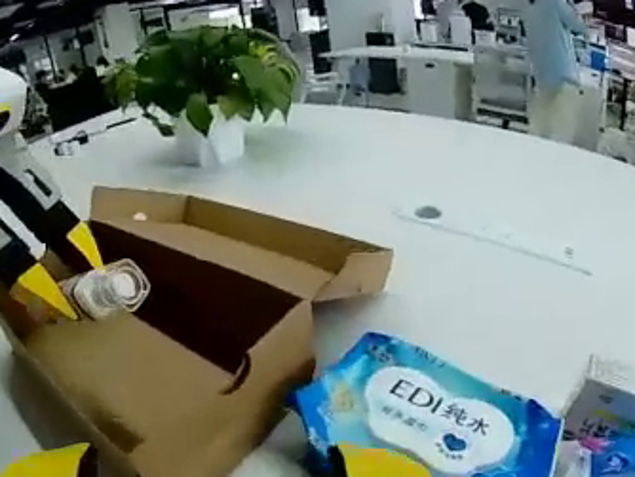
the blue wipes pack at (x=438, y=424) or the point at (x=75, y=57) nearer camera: The blue wipes pack at (x=438, y=424)
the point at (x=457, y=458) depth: 202 mm
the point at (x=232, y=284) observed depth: 298 mm
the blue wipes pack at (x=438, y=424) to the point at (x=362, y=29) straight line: 5663 mm
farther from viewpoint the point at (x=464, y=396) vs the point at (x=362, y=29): The point at (x=362, y=29)
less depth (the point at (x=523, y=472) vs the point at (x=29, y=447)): The point at (x=523, y=472)
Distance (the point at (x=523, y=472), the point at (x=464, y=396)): 72 mm
